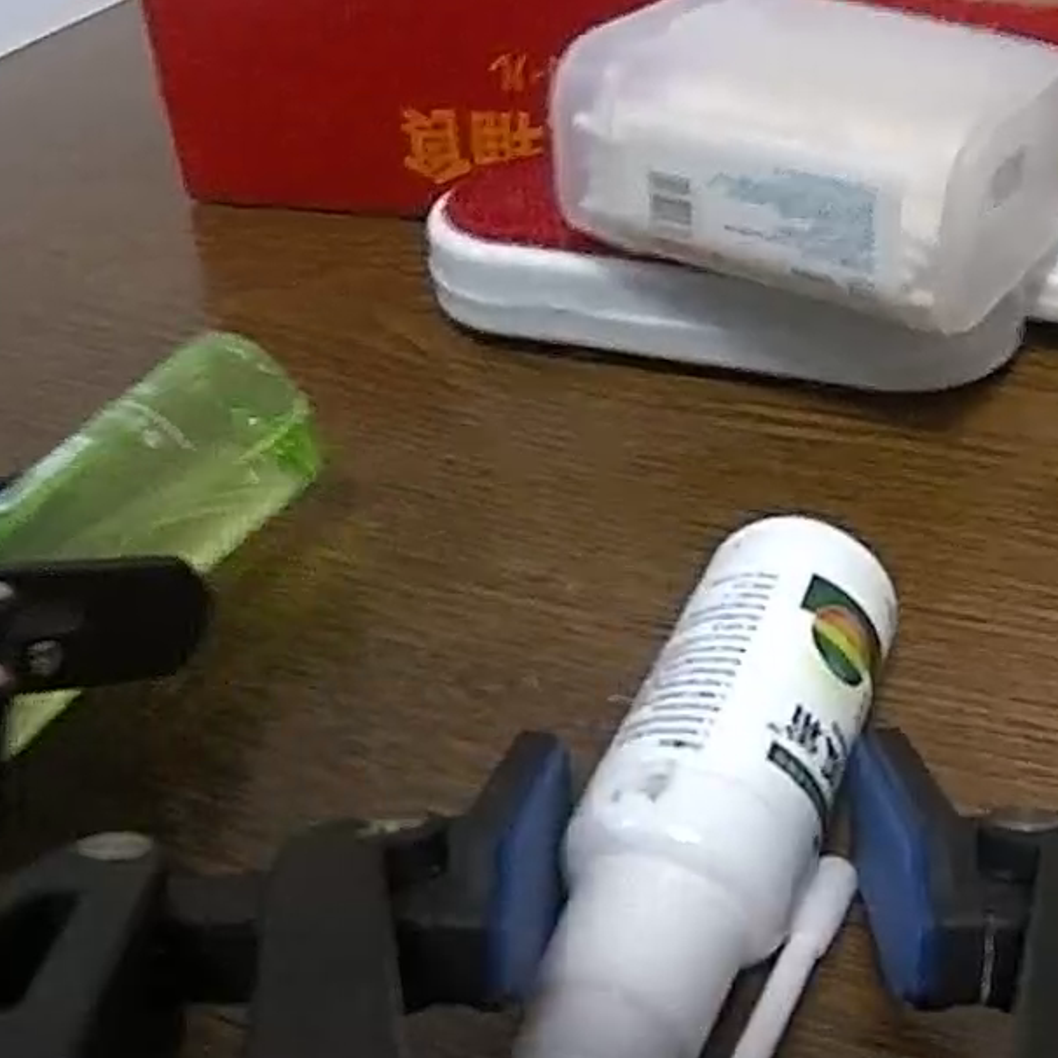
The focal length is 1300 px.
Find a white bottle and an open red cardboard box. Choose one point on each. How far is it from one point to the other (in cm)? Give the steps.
White bottle: pixel (735, 770), depth ≈ 13.1 cm
Open red cardboard box: pixel (360, 89), depth ≈ 32.4 cm
Gap in the image plane ≈ 16.0 cm
Depth gap = 32.4 - 13.1 = 19.3 cm
Total distance = √(gap in the image plane² + depth gap²) = √(16.0² + 19.3²) = 25.1 cm
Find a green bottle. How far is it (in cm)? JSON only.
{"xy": [151, 465], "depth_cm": 18.9}
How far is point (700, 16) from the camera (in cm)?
23.9
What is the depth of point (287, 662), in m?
0.202
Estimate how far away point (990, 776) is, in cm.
17.7
